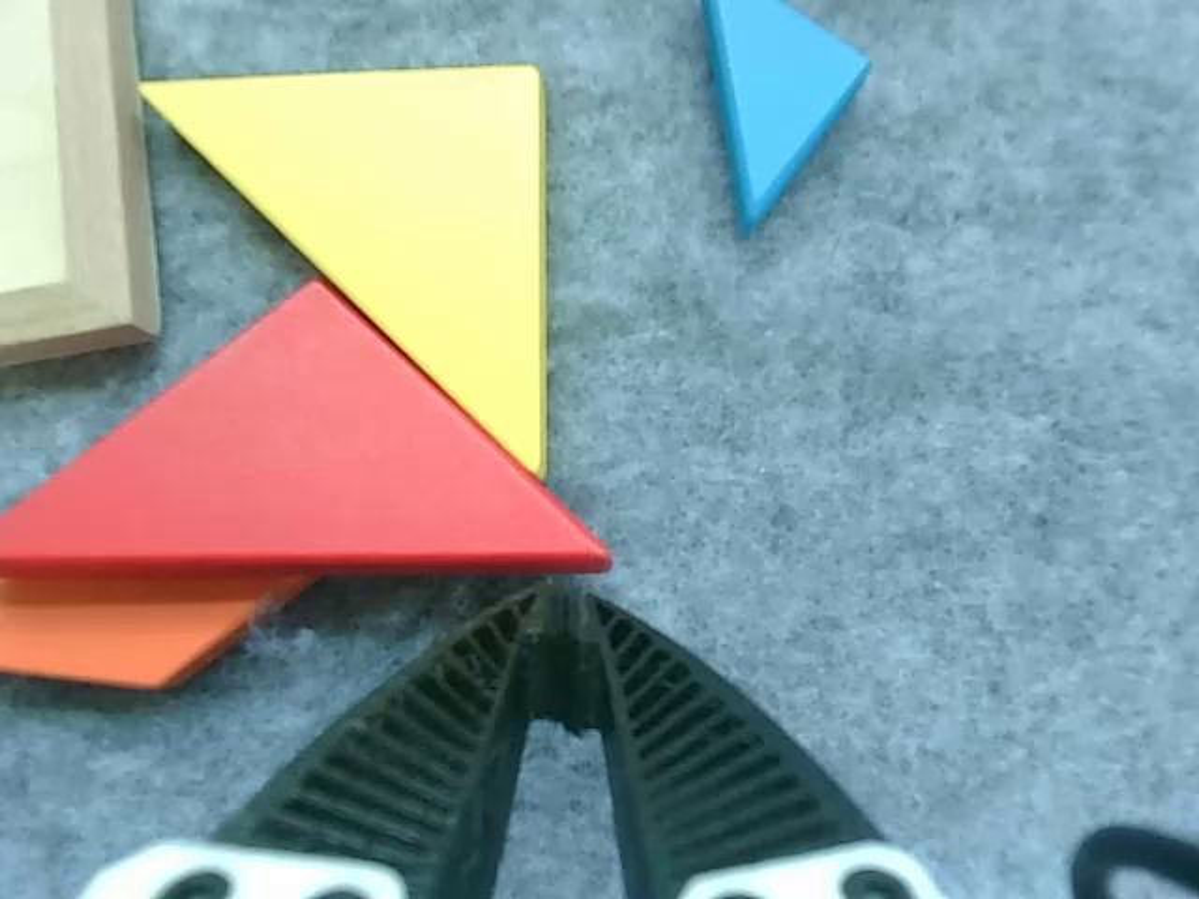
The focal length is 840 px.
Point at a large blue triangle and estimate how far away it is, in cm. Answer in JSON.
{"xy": [789, 75], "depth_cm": 13.6}
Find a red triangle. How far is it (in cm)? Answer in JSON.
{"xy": [306, 450], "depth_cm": 12.6}
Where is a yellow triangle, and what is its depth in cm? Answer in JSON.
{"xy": [401, 178], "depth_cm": 13.6}
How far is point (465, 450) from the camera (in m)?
0.125
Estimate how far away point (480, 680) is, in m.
0.104
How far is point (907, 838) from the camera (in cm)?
12.8
